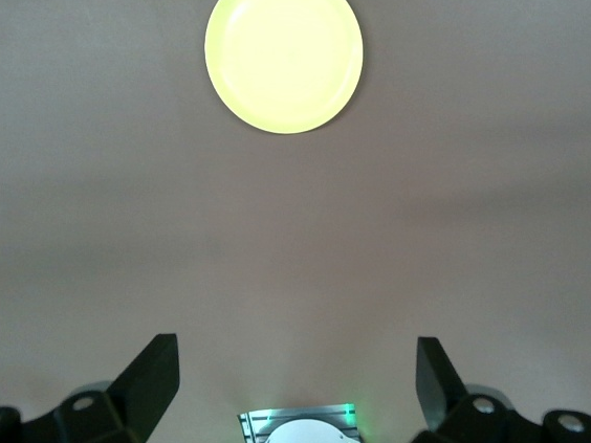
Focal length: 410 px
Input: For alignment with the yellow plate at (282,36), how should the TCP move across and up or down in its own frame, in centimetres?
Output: left: 4.0 centimeters / up: 21.5 centimeters
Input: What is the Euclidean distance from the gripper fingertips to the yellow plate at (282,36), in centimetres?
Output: 40.4 centimeters
